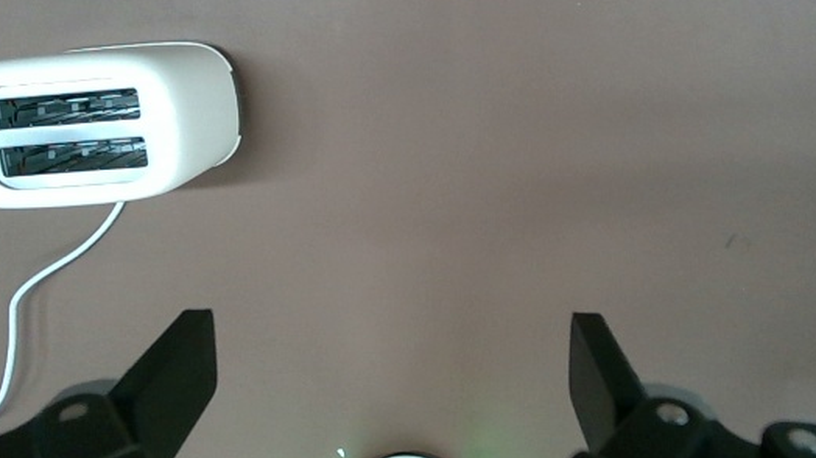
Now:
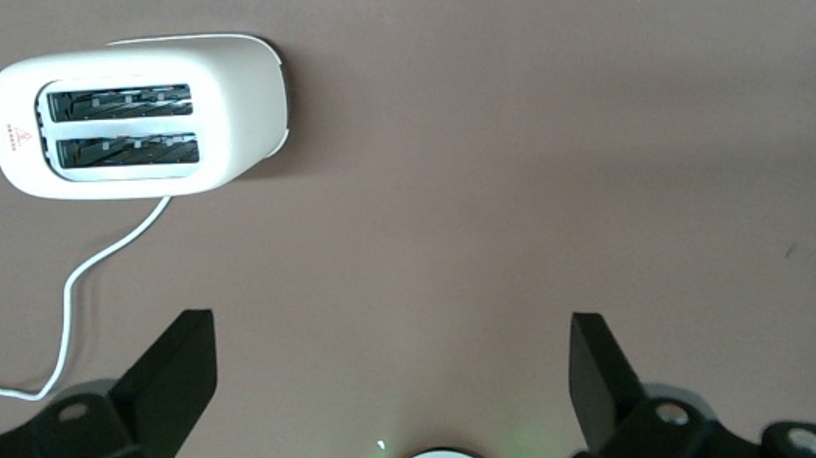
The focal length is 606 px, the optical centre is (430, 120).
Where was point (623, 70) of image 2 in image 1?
[567, 71]
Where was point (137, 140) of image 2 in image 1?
[85, 149]
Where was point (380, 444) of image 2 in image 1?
[340, 452]
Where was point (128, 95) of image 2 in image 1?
[75, 103]
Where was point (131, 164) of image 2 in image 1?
[78, 170]
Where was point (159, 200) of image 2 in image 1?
[112, 206]
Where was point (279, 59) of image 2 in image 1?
[230, 66]
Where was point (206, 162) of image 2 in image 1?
[155, 166]
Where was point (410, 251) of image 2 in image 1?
[365, 255]
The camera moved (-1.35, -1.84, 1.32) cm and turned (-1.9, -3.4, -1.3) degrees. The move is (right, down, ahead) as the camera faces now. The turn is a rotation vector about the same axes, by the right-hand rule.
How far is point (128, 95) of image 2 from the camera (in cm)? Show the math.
Same point in image 1: (75, 103)
Lens distortion: small
Corrected for the turn = (75, 103) rotated by (1.9, 3.4, 1.3) degrees = (122, 76)
Parallax in y = 76 − 95 = -19 px
Pixels from centre = 76 − 120 = -44 px
Depth = (focal length × move down − pixels from centre × move ahead) ÷ parallax = (606 × (-1.84) − (-44) × 1.32) ÷ (-19) = (-1115.04 − (-58.08)) ÷ (-19) = -1056.96 ÷ (-19) = 55.6 cm
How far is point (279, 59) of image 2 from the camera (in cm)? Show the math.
Same point in image 1: (230, 66)
Lens distortion: small
Corrected for the turn = (230, 66) rotated by (1.9, 3.4, 1.3) degrees = (270, 43)
Parallax in y = 43 − 59 = -16 px
Pixels from centre = 43 − 120 = -77 px
Depth = (focal length × move down − pixels from centre × move ahead) ÷ parallax = (606 × (-1.84) − (-77) × 1.32) ÷ (-16) = (-1115.04 − (-101.64)) ÷ (-16) = -1013.4 ÷ (-16) = 63.3 cm
